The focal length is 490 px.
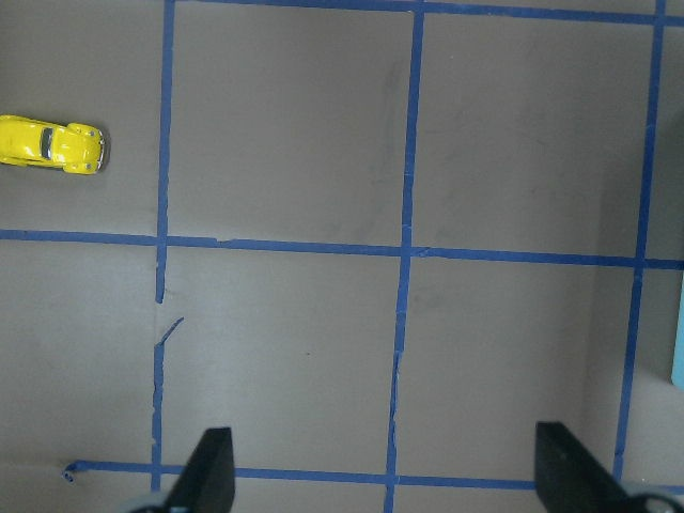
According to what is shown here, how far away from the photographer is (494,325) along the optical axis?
0.508 m

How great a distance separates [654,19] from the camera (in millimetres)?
482

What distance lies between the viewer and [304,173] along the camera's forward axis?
494 mm

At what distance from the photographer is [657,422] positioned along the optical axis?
517mm

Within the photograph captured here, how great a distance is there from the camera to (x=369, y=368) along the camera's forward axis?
0.511 metres

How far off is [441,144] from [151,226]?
30.3 centimetres

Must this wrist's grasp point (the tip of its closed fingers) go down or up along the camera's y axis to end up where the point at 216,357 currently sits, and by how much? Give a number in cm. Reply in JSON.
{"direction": "down", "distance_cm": 4.8}

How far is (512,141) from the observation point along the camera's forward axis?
492 mm

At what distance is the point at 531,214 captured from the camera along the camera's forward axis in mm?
498

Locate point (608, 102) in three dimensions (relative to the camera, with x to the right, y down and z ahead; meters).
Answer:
(0.258, -0.150, 0.489)

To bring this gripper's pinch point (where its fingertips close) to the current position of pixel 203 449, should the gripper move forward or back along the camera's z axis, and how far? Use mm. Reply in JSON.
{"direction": "back", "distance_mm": 30}

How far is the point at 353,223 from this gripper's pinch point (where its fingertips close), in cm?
35.0

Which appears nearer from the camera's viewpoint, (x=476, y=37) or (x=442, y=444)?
(x=476, y=37)

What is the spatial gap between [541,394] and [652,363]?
120 mm

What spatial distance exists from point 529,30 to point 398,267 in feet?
0.874

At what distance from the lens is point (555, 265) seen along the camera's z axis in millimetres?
503

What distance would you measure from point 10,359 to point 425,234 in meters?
0.447

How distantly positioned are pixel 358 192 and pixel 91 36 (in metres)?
0.304

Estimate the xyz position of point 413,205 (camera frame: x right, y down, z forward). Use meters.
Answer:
(0.065, -0.048, 0.497)

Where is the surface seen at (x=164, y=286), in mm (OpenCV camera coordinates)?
(-188, 35, 503)

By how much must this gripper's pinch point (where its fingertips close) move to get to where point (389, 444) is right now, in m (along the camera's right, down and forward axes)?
(0.032, 0.140, 0.358)

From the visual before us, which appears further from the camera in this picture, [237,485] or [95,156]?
[237,485]

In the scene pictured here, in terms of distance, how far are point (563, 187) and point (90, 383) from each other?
0.524m

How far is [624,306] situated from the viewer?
0.507m
